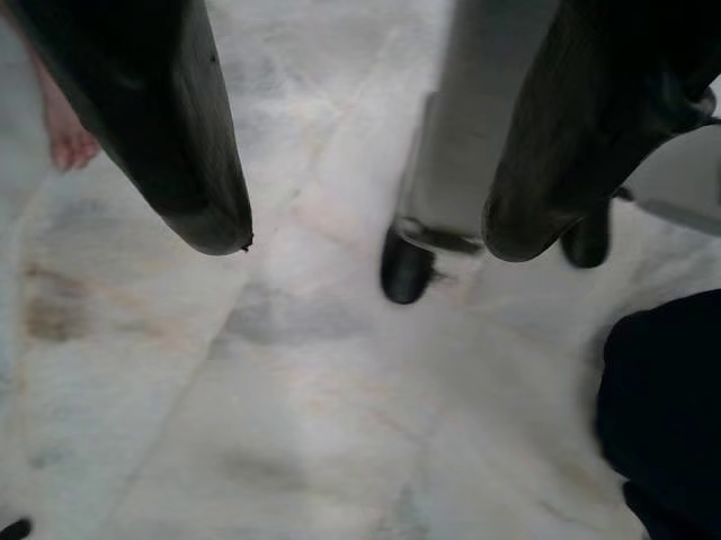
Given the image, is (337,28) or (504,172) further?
(337,28)

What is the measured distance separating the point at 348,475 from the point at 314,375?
14.8 cm

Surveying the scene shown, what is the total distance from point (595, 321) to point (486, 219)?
0.61 m

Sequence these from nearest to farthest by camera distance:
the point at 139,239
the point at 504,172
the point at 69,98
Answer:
the point at 69,98, the point at 504,172, the point at 139,239

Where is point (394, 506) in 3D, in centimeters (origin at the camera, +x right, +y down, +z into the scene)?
(4.6, 34.1, 63.2)

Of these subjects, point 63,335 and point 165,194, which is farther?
point 63,335

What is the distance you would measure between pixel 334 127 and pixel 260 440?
0.44 m

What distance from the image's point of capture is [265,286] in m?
0.62

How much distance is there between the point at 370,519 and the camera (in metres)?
0.63

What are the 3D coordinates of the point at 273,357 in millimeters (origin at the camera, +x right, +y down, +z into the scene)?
(-122, 131, 626)

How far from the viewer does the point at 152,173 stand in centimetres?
6.7

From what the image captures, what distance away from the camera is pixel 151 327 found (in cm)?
62.2

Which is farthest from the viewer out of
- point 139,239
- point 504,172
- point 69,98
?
point 139,239

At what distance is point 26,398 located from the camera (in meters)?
0.62

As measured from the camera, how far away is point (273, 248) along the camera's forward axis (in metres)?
0.62

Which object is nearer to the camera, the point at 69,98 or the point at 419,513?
the point at 69,98

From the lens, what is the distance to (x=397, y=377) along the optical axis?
0.63m

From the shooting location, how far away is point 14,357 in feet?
2.04

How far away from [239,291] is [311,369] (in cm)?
14.5

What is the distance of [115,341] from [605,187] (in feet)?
2.23

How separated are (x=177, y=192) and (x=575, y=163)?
60mm

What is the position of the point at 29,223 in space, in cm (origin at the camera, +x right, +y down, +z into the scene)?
(-45.3, -5.3, 61.9)

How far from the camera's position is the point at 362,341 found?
2.056 feet
